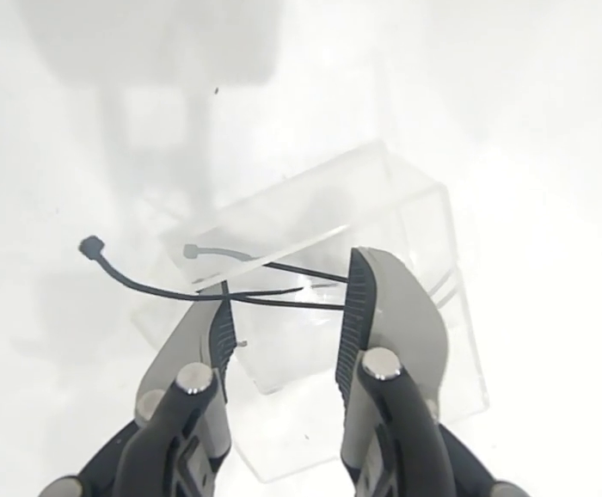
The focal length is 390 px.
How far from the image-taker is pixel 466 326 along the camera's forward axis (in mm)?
175

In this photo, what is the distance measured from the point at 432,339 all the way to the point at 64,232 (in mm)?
127

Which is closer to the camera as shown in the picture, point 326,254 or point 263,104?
point 263,104

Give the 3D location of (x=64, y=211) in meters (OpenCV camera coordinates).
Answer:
(-0.083, -0.012, 0.131)

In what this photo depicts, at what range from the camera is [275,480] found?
0.688 feet

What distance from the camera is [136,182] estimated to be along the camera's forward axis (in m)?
0.130

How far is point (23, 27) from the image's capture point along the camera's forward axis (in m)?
0.109

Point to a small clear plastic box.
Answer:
[305,190]

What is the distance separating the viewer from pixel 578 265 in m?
0.168

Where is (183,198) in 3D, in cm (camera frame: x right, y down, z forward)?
(-4.1, -1.7, 13.5)

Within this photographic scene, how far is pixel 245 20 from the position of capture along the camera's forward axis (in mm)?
116

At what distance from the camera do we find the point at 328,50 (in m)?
0.122

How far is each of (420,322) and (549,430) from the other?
19.2cm

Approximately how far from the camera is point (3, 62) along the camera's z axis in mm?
112

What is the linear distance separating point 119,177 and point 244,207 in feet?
0.142

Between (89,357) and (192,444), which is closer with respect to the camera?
(192,444)

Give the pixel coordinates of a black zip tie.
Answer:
[149,291]

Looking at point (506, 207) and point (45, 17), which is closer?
point (45, 17)

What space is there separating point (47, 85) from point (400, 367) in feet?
0.415
